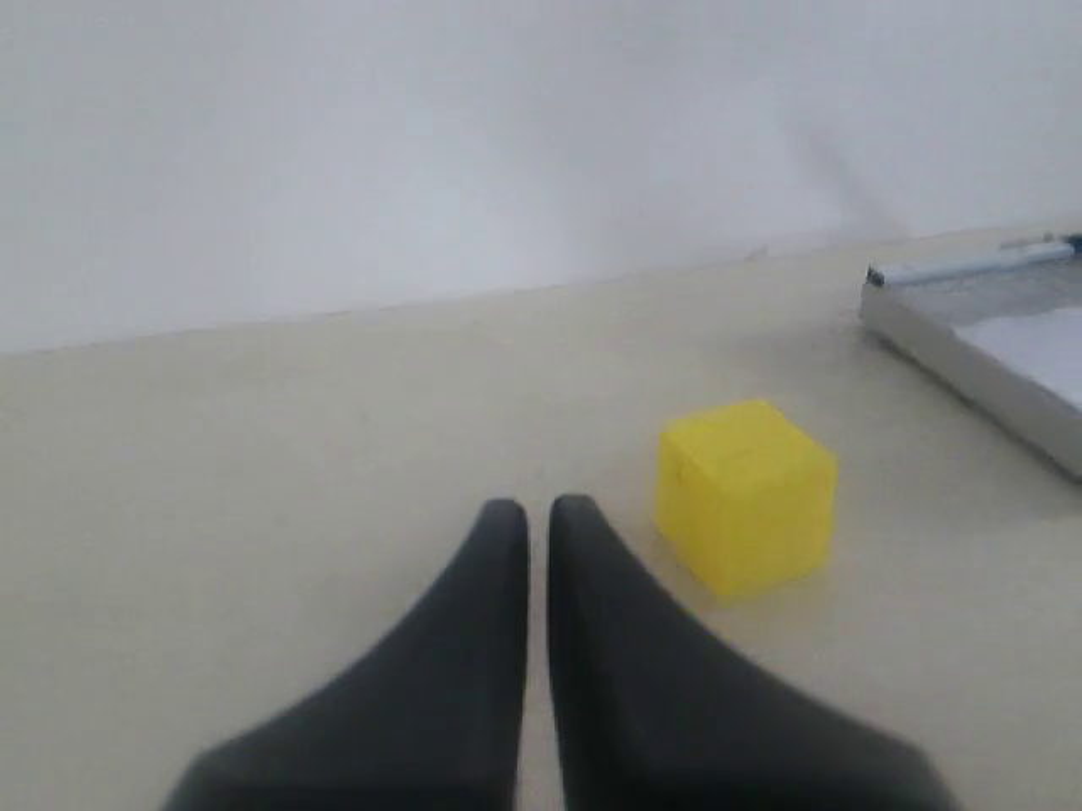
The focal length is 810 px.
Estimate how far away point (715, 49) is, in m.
0.632
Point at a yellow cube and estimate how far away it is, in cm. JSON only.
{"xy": [746, 482], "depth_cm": 36.9}
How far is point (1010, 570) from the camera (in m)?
0.398
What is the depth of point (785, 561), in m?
0.392
